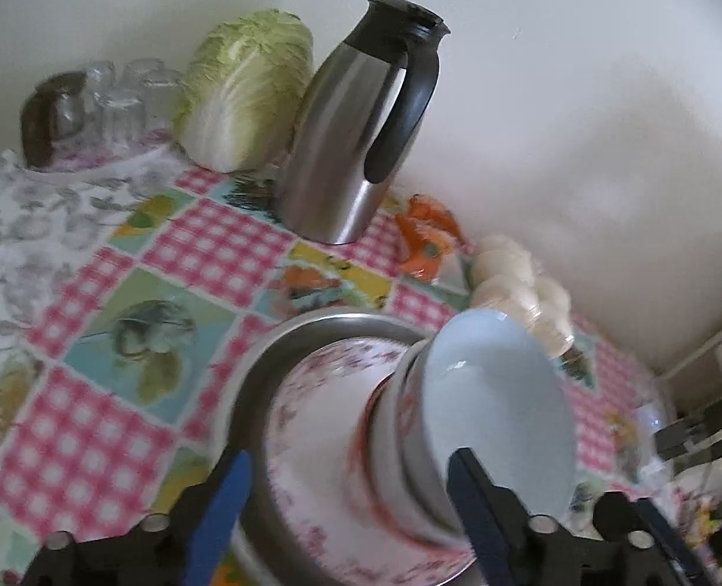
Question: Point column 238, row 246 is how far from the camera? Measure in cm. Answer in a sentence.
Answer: The distance from the camera to point column 238, row 246 comes out to 34.9 cm.

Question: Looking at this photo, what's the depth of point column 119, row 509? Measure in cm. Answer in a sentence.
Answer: In camera coordinates, point column 119, row 509 has a depth of 16.5 cm.

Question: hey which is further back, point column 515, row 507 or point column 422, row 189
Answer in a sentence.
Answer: Looking at point column 515, row 507 and point column 422, row 189, the one further back is point column 422, row 189.

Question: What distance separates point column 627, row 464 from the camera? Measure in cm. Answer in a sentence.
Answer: The image puts point column 627, row 464 at a depth of 38.0 cm.

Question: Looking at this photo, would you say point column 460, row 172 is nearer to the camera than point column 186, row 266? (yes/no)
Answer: No.

